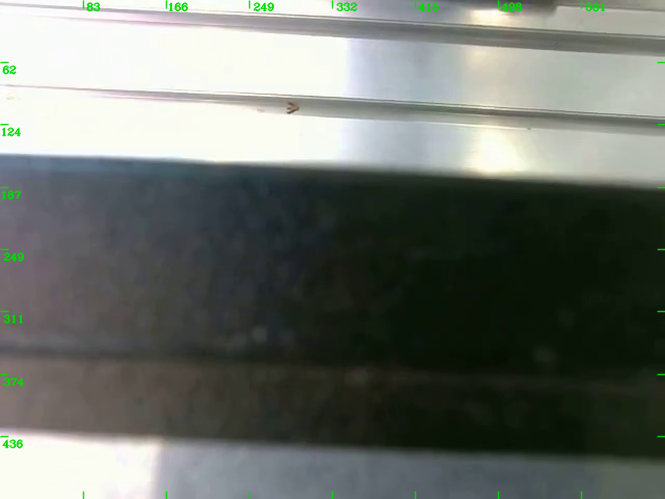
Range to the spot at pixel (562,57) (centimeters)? 19.7 cm.
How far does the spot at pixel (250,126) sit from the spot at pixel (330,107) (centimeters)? Straight line: 4.0 cm.
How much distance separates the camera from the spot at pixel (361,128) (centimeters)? Somewhere near 19.9 cm.
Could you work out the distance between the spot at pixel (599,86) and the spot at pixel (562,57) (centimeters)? Looks like 2.2 cm.
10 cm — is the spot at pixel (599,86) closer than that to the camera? no
